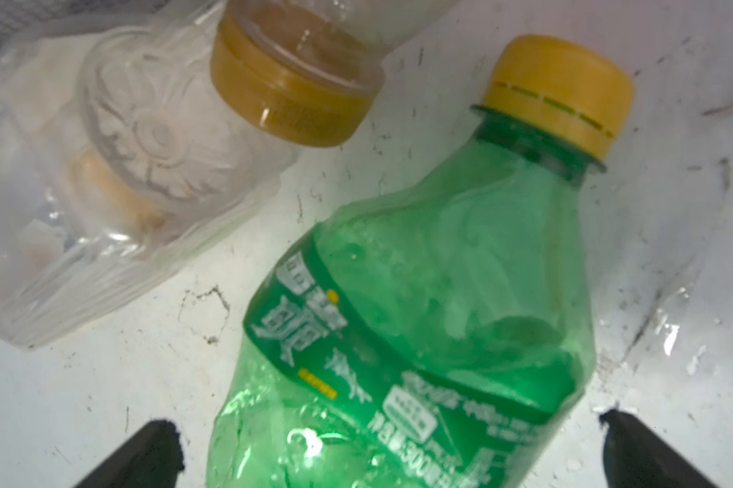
To approach the yellow cap at (x=289, y=100) from the side facing the green bottle at (x=417, y=357), do I come in from the right or left, in the camera view?
right

In standard pixel coordinates, does the yellow cap at (x=289, y=100) have a larger x-coordinate than the green bottle at (x=417, y=357)?
no

A scanner reads this picture one horizontal line at a time, beginning with the top line. Which of the yellow cap at (x=289, y=100) or the green bottle at (x=417, y=357) does it reach first?
the yellow cap

